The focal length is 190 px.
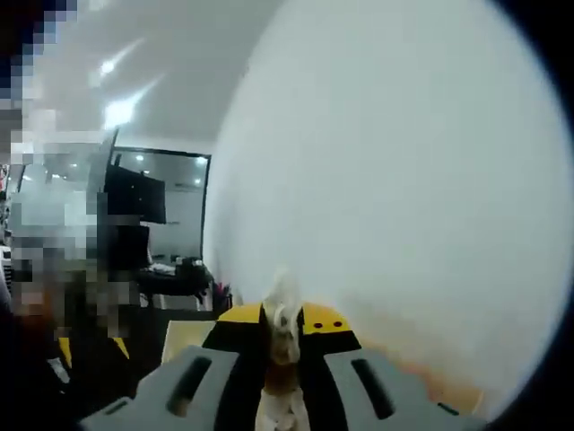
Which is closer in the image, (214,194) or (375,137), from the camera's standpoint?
(375,137)

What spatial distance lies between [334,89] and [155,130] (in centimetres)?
260.8

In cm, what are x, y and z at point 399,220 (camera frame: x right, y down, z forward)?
(11.5, 0.5, 16.6)

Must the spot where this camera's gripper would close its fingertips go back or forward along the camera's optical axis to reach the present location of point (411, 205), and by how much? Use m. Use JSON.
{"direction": "forward", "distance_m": 0.027}

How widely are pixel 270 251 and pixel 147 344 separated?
0.424 metres

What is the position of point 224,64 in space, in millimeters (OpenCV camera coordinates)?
(-529, -1324, 1215)

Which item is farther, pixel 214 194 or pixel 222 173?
pixel 214 194

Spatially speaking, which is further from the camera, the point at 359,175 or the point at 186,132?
the point at 186,132

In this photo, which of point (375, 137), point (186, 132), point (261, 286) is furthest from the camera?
point (186, 132)

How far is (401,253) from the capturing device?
0.523 feet

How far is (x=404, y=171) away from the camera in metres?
0.162

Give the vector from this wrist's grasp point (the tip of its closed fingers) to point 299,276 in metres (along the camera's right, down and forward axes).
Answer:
(0.014, 0.052, 0.195)

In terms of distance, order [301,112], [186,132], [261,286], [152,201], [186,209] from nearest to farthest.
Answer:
[301,112] < [261,286] < [152,201] < [186,132] < [186,209]

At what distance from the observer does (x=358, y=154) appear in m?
0.222

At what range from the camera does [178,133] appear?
2.079 m

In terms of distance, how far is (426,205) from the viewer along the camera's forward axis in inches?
5.47

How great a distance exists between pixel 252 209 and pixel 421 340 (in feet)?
1.818

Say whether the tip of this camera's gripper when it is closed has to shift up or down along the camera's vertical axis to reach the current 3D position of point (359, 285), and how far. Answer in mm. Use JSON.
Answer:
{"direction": "down", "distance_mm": 28}

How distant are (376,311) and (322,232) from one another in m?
0.140

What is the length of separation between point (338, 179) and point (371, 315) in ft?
0.604

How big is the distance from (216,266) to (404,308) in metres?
1.275

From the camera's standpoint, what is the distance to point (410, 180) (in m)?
0.156

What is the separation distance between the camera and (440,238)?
4.84 inches

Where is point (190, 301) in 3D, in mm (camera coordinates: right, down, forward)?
(-1288, 1178, 2172)

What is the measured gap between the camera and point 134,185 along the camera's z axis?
98.1 cm

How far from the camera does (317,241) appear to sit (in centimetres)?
28.7

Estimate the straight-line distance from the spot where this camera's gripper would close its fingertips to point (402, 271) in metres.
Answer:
0.108
